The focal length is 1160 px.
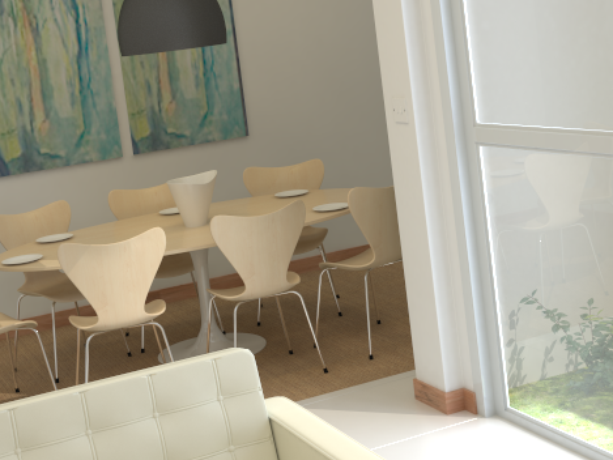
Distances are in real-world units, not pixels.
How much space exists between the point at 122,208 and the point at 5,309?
3.61 feet

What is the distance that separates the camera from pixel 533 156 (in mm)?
4472

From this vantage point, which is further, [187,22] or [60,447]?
[187,22]

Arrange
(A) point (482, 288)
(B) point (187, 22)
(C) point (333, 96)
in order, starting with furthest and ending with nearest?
(C) point (333, 96)
(B) point (187, 22)
(A) point (482, 288)

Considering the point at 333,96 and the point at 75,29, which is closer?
the point at 75,29

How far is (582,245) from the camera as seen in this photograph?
4.31 metres

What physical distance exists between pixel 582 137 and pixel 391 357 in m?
2.24

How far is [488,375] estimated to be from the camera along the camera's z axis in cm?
505

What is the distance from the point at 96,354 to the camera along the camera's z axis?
6830mm

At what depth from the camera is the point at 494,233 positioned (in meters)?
4.84

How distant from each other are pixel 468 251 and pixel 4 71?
11.9 ft

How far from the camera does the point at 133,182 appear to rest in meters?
7.68

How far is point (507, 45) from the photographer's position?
4477mm

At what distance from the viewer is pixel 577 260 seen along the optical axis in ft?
14.3

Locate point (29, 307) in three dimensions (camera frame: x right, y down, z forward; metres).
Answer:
(-1.78, 0.50, 7.50)

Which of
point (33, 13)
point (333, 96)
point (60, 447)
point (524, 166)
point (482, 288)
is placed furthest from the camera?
point (333, 96)

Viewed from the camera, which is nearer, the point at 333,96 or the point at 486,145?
the point at 486,145

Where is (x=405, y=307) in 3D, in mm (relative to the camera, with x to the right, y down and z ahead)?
(594, 460, 7015)

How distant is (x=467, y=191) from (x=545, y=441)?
1.05 metres

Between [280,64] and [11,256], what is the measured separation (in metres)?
2.64

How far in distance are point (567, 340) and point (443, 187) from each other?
0.88 m

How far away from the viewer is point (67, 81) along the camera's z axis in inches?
291

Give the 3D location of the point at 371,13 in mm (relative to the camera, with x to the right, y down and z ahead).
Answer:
(472, -1562, 8262)
